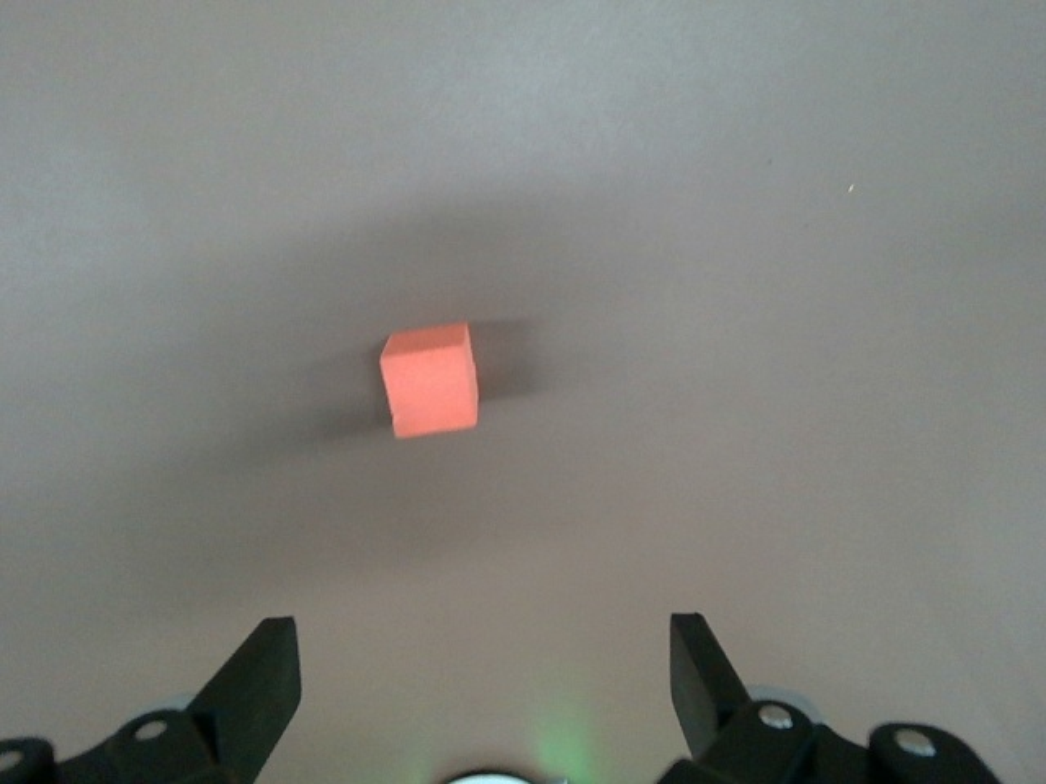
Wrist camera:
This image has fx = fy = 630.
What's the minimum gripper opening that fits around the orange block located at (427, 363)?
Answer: The real width of the orange block located at (427, 363) is roughly 62 mm.
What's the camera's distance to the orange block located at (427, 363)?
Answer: The orange block located at (427, 363) lies at roughly 437 mm from the camera.
